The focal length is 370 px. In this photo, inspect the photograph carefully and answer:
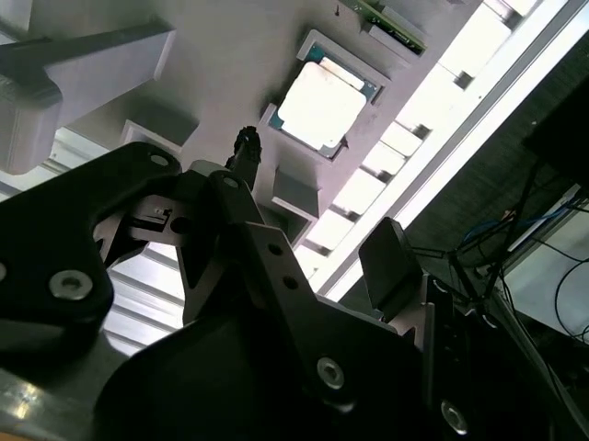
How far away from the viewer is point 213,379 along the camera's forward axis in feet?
0.206

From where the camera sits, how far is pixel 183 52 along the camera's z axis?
218mm

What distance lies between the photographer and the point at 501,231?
45.83 inches

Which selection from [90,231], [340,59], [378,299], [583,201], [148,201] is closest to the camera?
[90,231]

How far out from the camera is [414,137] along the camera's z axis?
24.9 centimetres

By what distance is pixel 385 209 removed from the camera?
0.916ft

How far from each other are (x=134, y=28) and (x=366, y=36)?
0.414ft

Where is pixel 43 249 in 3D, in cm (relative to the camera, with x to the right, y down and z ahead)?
(-4.5, 0.6, 6.5)

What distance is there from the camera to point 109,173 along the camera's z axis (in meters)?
0.092

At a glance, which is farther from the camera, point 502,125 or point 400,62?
point 502,125

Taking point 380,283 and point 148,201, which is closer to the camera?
point 148,201

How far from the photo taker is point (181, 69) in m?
0.223

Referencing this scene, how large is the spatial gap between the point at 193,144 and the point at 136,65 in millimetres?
70

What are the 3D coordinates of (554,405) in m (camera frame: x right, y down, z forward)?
(0.066, 0.047, 0.091)

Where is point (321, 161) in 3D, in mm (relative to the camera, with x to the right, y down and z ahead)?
(19, -37, 239)

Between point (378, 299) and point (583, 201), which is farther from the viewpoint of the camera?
point (583, 201)

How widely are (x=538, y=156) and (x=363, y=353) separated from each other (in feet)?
4.206

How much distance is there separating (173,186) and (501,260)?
3.625 ft

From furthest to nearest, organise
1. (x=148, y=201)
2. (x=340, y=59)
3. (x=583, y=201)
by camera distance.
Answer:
(x=583, y=201)
(x=340, y=59)
(x=148, y=201)

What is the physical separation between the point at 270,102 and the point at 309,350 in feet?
0.630

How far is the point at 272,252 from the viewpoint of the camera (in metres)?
0.093

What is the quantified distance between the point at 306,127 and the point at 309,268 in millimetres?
133

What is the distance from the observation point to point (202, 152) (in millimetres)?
251
